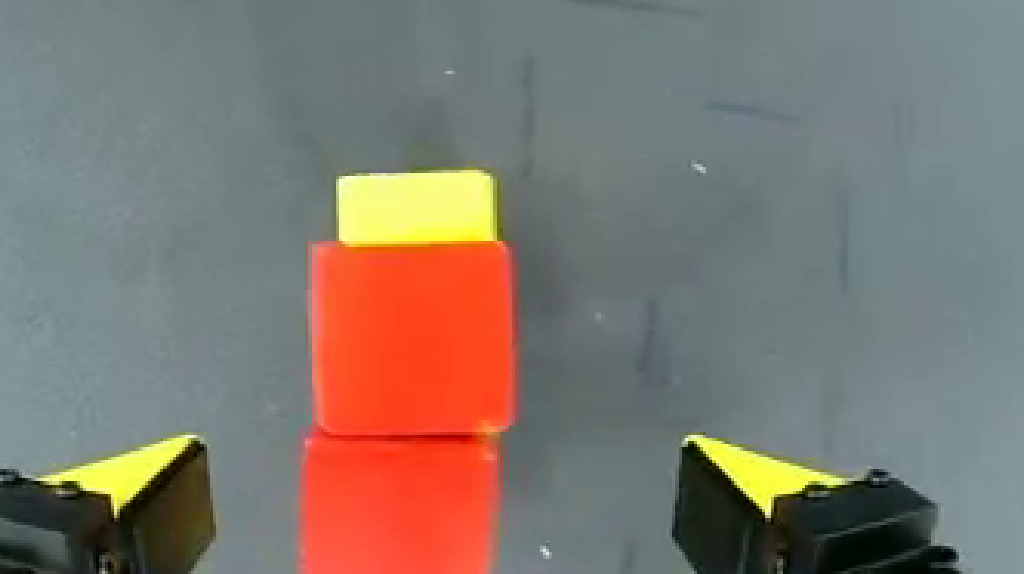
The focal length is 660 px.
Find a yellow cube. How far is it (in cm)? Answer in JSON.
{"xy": [442, 208], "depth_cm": 12.9}
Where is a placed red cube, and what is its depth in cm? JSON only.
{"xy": [408, 319], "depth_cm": 9.8}
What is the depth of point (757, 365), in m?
0.219
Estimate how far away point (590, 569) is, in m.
0.210
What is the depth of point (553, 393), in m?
0.215
